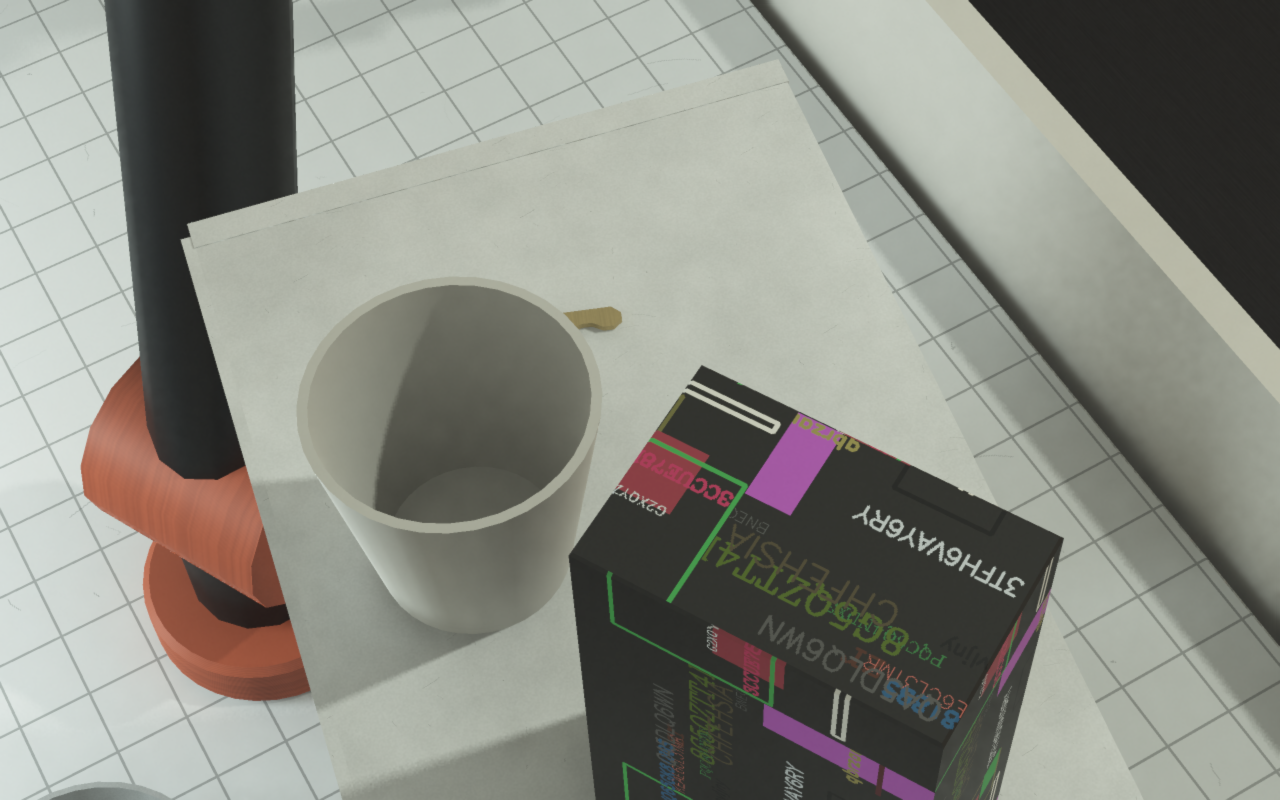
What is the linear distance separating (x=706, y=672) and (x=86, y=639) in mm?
778

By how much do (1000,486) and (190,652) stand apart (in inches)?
17.53

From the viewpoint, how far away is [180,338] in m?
1.016

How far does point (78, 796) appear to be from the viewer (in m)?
1.146

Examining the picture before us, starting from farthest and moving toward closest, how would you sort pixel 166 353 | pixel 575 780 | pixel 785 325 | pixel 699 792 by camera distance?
pixel 166 353
pixel 785 325
pixel 575 780
pixel 699 792

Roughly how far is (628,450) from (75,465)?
25.68 inches

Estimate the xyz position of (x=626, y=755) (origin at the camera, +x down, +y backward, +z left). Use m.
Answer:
(0.091, -0.588, 0.003)

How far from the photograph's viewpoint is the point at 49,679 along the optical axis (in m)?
1.218

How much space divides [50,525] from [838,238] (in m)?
0.653

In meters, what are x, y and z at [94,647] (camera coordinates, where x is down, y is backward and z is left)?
(0.132, -1.228, 0.291)

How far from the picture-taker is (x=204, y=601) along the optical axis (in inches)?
46.92

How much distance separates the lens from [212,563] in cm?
109.7

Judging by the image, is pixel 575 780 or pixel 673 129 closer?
pixel 575 780

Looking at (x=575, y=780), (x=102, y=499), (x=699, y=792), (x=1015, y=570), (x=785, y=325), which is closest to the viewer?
(x=1015, y=570)

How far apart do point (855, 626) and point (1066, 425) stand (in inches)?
31.90

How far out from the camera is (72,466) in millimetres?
1291

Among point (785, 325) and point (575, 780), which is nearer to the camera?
point (575, 780)

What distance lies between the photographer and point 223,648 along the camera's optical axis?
1186mm

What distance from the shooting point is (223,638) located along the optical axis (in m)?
1.189

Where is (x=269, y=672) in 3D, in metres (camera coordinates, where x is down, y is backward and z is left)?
(0.140, -1.181, 0.190)

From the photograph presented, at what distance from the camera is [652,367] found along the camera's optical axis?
28.97 inches

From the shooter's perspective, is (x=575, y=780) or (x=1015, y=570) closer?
(x=1015, y=570)

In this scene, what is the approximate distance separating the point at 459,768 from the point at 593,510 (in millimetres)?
93
